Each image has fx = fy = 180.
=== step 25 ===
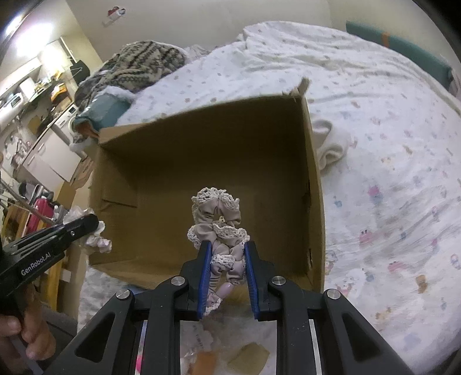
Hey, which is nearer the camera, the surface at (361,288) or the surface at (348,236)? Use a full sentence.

For the surface at (361,288) versus the surface at (348,236), closer to the camera is the surface at (361,288).

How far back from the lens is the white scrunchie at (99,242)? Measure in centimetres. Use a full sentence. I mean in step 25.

From the look of it, the white scrunchie at (99,242) is 15.3 cm from the camera.

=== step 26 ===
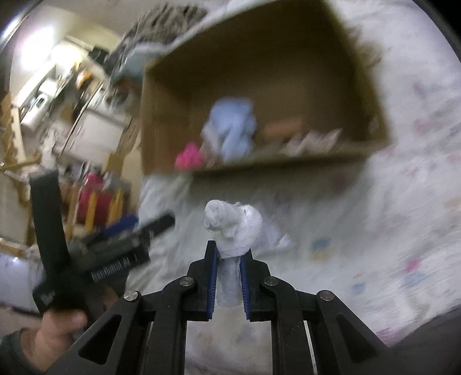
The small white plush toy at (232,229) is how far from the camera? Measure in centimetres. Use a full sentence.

The small white plush toy at (232,229) lies at roughly 11.3 cm from the camera.

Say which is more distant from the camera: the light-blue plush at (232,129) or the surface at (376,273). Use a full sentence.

Between the light-blue plush at (232,129) and the surface at (376,273), the object deeper in the scene is the light-blue plush at (232,129).

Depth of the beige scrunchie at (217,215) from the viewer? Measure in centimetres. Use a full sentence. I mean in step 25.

The distance between the camera and the beige scrunchie at (217,215) comes out to 12.8 cm.

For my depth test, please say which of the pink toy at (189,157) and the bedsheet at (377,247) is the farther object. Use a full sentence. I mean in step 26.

Of the pink toy at (189,157) and the bedsheet at (377,247), the more distant from the viewpoint is the pink toy.

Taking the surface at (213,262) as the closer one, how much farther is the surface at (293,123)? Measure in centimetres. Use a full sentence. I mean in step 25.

The surface at (293,123) is more remote from the camera than the surface at (213,262) by 7.8 cm.

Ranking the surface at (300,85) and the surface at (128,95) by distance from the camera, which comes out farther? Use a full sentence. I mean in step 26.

Between the surface at (300,85) and the surface at (128,95), the more distant from the lens is the surface at (128,95).

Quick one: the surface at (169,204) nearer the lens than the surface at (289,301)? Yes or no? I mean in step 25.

no

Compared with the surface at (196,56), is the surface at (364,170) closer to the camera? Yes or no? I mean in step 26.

yes

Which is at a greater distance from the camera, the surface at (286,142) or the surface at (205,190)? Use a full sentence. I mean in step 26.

Ranking the surface at (286,142) and the surface at (205,190) by depth, the farther comes out as the surface at (205,190).

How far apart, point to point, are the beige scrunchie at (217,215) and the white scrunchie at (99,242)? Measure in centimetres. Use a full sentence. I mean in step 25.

The distance of the beige scrunchie at (217,215) from the white scrunchie at (99,242) is about 14.3 cm.

